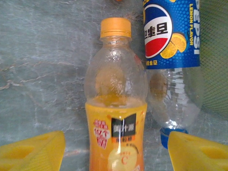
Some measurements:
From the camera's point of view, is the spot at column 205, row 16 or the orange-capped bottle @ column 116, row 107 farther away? the spot at column 205, row 16
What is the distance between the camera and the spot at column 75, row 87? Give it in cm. 16.8 cm
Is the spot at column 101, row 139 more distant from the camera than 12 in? no
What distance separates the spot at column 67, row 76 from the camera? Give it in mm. 165 mm
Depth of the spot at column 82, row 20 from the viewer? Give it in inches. 6.4 in
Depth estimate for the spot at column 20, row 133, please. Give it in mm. 160 mm
